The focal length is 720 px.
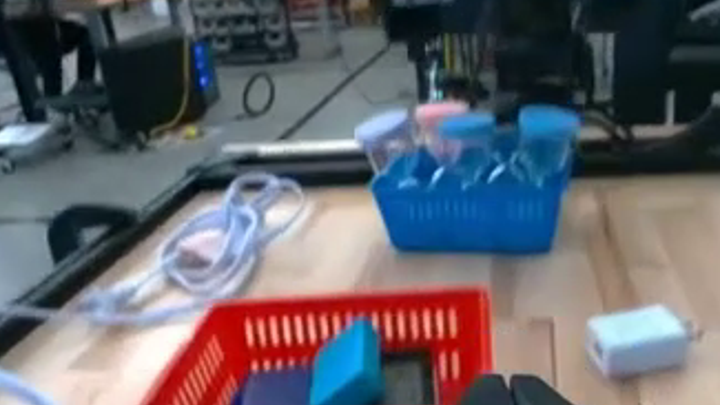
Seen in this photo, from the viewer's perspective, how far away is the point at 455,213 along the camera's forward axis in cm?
54.9

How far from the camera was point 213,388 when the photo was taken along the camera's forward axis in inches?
14.66

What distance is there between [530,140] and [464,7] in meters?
0.104

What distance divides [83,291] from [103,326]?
67mm

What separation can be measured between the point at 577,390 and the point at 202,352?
0.199 metres

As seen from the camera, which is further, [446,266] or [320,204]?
[320,204]

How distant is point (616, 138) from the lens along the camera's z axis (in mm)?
721

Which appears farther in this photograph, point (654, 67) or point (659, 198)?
point (654, 67)

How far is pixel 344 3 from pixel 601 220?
4751 mm

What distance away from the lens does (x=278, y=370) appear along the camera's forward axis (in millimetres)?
383

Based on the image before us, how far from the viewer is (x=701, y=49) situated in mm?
930

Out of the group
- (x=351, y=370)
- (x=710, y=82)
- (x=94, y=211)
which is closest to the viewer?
(x=351, y=370)

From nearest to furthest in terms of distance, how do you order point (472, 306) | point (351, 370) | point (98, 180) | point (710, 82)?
point (351, 370) → point (472, 306) → point (710, 82) → point (98, 180)

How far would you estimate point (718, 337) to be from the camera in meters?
0.401

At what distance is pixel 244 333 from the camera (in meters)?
0.397

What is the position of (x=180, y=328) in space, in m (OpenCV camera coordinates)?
(-0.121, 0.087, 0.503)

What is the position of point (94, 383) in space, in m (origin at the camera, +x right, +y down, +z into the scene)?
(-0.161, 0.112, 0.450)

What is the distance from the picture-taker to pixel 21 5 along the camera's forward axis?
4.021 m

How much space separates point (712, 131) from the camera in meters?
0.668

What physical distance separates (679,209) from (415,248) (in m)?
0.233

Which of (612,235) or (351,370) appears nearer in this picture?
(351,370)

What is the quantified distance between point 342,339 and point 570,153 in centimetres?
25.5

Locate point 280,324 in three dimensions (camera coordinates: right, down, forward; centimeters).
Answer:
(-4.3, 6.7, 39.6)
